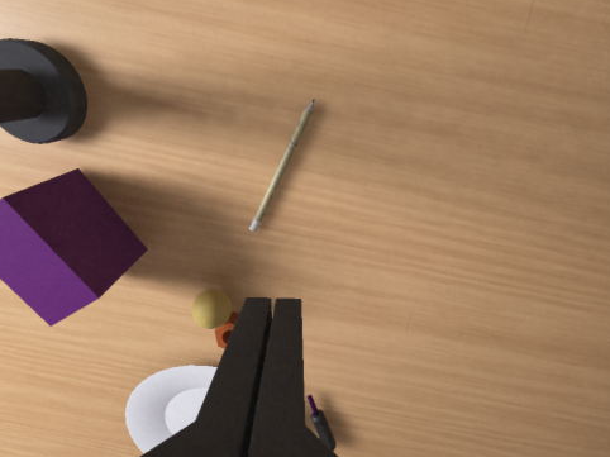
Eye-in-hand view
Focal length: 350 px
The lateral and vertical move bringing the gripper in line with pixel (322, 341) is 0.020 m right and 0.242 m down.
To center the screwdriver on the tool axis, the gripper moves 0.022 m right and 0.362 m down.
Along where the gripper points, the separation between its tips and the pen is 0.256 m.
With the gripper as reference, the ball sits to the left.
